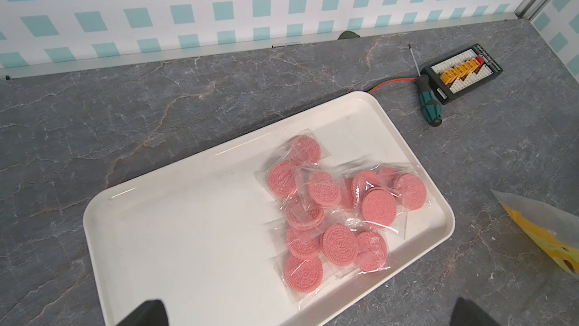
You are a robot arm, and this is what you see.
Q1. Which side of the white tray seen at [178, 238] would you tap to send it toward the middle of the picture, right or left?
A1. left

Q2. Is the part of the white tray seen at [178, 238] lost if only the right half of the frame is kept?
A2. yes

